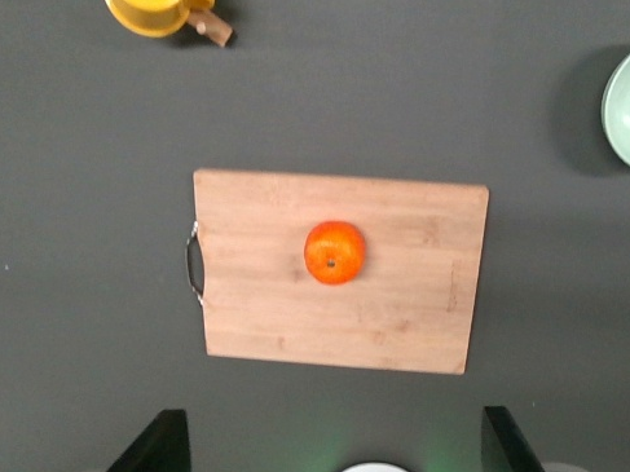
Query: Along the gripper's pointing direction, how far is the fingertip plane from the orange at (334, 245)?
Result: 367 millimeters.
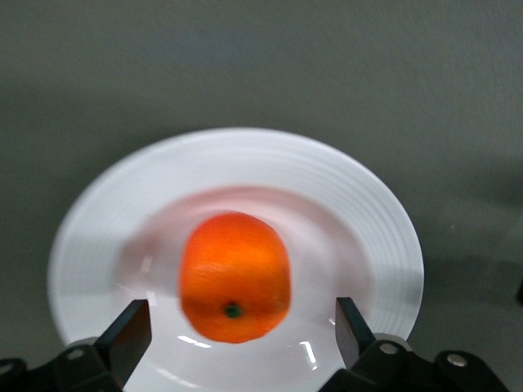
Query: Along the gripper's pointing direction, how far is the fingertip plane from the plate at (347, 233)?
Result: 26 millimeters.
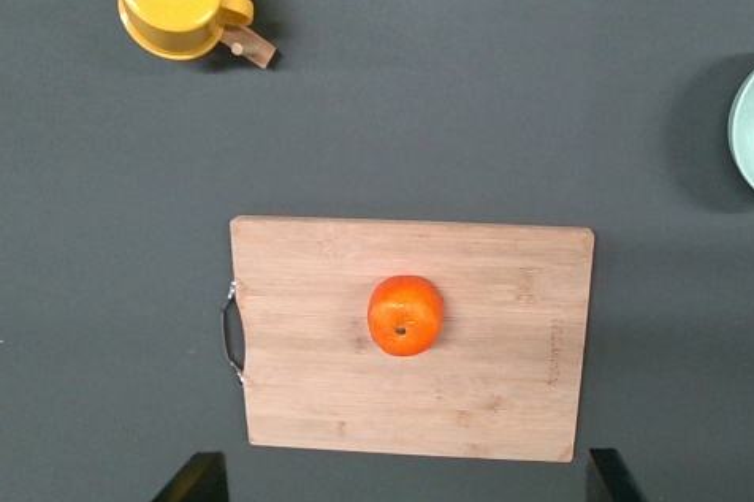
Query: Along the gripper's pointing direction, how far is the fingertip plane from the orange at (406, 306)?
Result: 355 millimeters.
